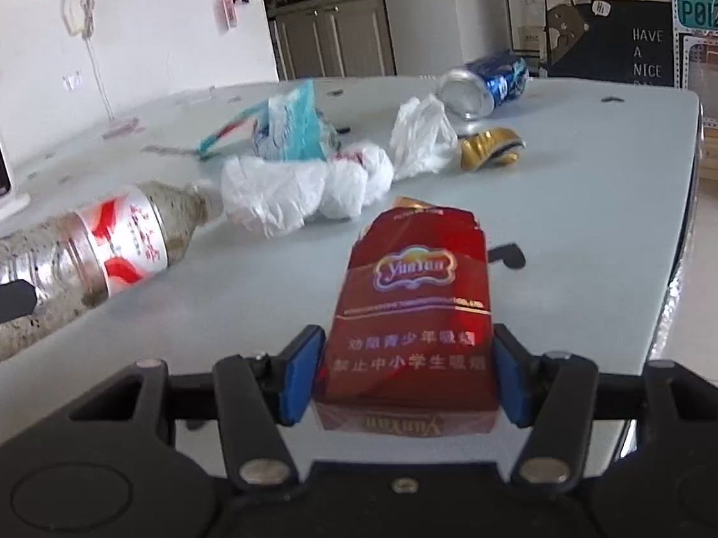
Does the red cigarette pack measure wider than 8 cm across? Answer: No
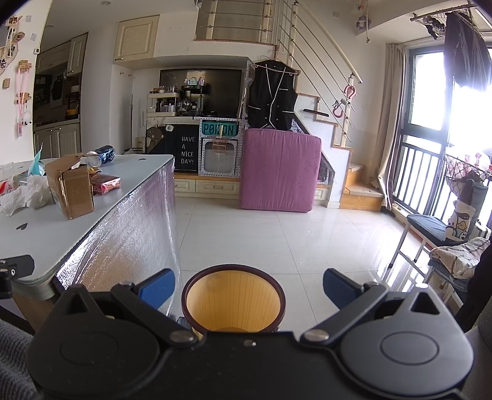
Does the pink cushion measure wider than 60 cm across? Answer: Yes
